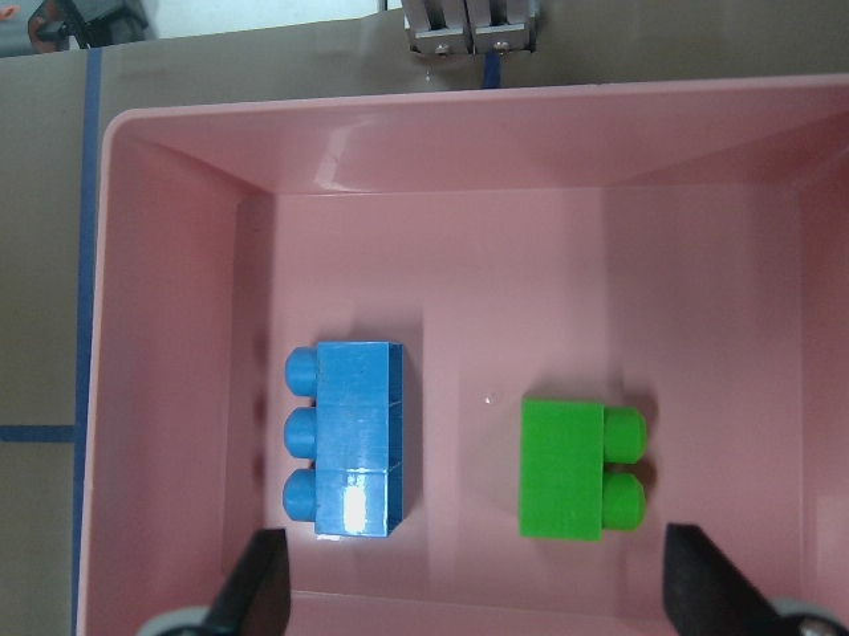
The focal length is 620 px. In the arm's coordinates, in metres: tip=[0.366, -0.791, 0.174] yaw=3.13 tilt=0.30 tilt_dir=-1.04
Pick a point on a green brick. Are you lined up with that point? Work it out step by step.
Green brick: pixel (573, 469)
Spot straight below the gripper: (503, 471)
Error right in the image ≈ 0.034 m
Error up in the image ≈ 0.004 m
Image right, in the arm's axes = (cos(yaw), sin(yaw)) = (cos(3.13), sin(3.13)) = (-1.000, 0.012)
Image up, in the arm's axes = (-sin(yaw), cos(yaw)) = (-0.012, -1.000)
Move = error right · image right + error up · image up = 0.034 · (-1.000, 0.012) + 0.004 · (-0.012, -1.000) = (-0.034, -0.004) m
New position = tip + move = (0.366, -0.791) + (-0.034, -0.004) = (0.332, -0.795) m
Distance to move = √((-0.034)² + (-0.004)²) = 0.034 m
Lined up (within 0.02 m)? 0.034 ≥ 0.02, so no
